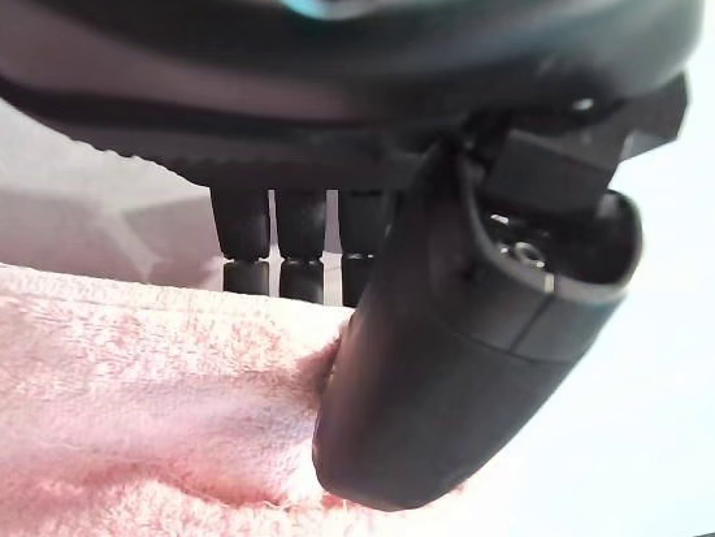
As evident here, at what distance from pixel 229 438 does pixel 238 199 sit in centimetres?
7.4

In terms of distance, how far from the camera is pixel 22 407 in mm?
106

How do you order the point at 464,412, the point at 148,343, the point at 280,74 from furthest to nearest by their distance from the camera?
the point at 148,343 > the point at 464,412 > the point at 280,74

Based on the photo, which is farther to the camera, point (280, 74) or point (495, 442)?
point (495, 442)

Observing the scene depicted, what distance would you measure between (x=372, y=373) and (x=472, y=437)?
21mm

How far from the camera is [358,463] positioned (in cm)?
8.5

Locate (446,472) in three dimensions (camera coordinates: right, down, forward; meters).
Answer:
(0.017, 0.040, 0.076)

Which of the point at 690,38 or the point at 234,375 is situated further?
the point at 234,375

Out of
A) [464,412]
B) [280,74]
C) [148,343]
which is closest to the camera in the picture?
[280,74]

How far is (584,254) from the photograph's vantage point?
2.32 inches

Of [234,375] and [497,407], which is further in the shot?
[234,375]

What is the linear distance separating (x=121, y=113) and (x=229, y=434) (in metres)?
0.089

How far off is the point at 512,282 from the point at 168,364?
0.089m

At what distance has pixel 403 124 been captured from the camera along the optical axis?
0.179 ft

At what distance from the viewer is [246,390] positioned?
0.340 feet

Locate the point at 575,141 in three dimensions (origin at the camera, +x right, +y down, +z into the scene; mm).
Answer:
(29, -17, 54)

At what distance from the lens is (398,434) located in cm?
7.4

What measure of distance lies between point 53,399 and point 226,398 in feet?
0.163

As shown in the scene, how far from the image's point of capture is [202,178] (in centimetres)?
9.1

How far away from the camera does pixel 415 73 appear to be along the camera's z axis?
1.83 inches

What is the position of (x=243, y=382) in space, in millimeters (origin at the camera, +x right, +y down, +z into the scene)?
(-30, 31, 102)

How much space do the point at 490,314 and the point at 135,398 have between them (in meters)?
0.100

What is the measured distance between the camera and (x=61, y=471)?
0.363 feet
